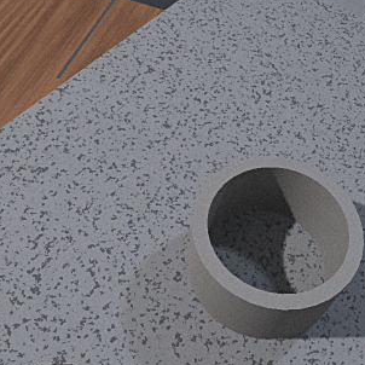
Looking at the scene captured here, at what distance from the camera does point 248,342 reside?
26.1cm

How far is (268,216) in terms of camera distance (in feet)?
1.01

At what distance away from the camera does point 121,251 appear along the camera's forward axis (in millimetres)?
291

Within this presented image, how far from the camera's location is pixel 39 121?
34.5 cm

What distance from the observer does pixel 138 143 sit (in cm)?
33.7

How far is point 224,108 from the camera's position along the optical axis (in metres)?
0.36

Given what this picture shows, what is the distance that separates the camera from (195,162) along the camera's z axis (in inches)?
12.97
